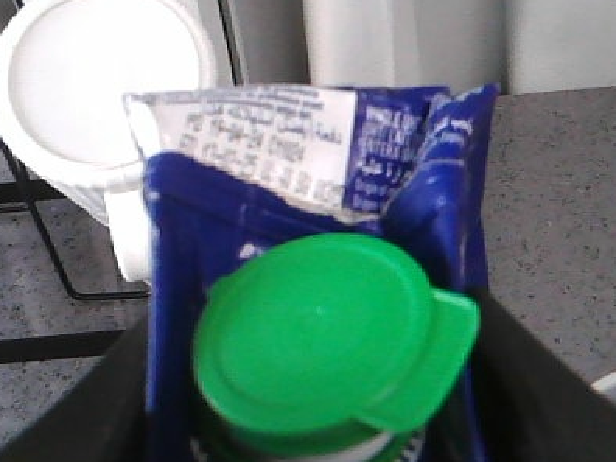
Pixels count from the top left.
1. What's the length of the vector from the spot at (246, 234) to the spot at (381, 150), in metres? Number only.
0.025
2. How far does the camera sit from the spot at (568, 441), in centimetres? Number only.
7.6
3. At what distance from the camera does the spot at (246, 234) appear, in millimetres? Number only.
104
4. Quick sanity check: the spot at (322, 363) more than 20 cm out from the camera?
no
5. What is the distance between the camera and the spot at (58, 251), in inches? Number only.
17.3
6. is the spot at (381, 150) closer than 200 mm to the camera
yes
